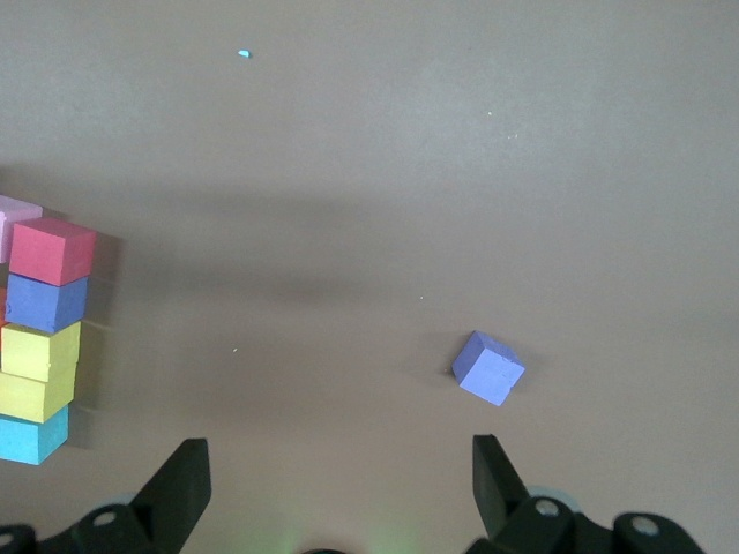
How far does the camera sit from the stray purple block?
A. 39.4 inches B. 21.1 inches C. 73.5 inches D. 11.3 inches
B
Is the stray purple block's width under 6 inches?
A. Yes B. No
A
